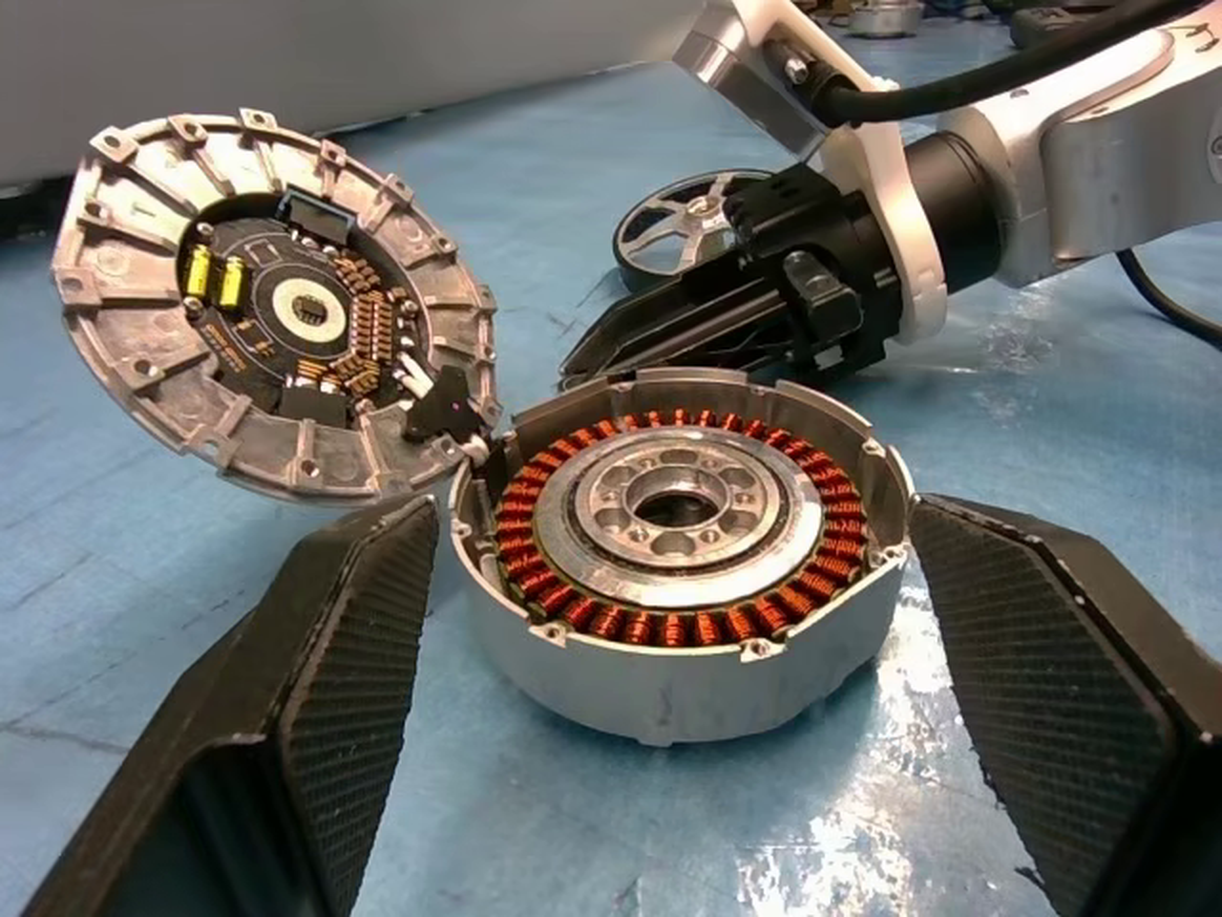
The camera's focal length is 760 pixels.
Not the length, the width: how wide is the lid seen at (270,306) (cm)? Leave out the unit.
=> 8.5
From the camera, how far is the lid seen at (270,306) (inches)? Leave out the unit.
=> 5.7
